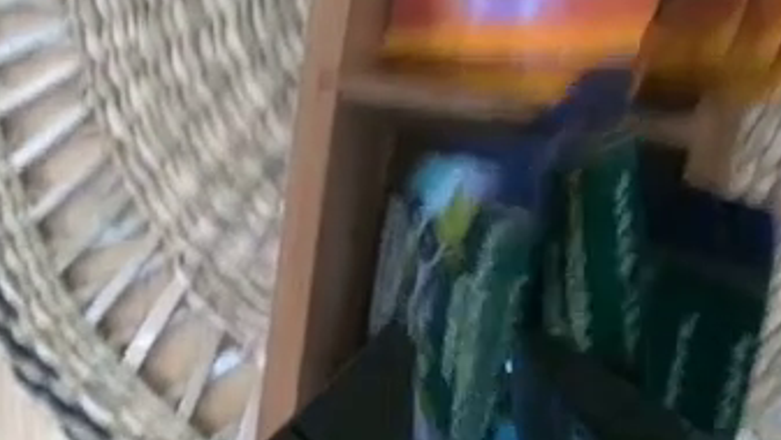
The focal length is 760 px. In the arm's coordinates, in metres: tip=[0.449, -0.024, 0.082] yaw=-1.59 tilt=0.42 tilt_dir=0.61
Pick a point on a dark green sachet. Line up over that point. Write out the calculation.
Dark green sachet: at (480, 311)
Going straight down, the gripper lands at: (471, 365)
Gap right in the picture: about 0.001 m
Gap up in the picture: about 0.009 m
Picture right, in the arm's axes = (cos(yaw), sin(yaw)) = (cos(-1.59), sin(-1.59)) = (-0.019, -1.000)
Picture up, in the arm's axes = (-sin(yaw), cos(yaw)) = (1.000, -0.019)
Move = gap right * picture right + gap up * picture up = 0.001 * (-0.019, -1.000) + 0.009 * (1.000, -0.019) = (0.009, -0.001) m
Target = tip + move = (0.449, -0.024) + (0.009, -0.001) = (0.458, -0.025) m
Length of the move = sqrt(0.009^2 + (-0.001)^2) = 0.009 m
Lined up before moving (within 0.02 m)? 0.009 < 0.02, so yes
